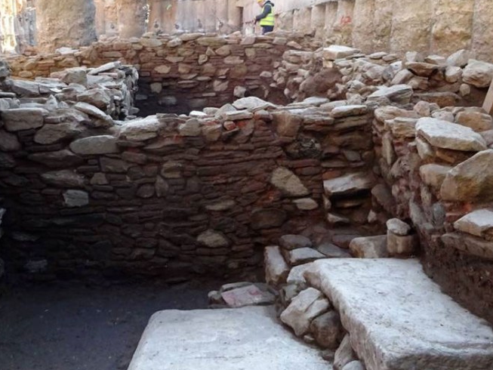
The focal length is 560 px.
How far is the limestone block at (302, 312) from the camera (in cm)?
331.6
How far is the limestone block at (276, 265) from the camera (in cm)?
449.2
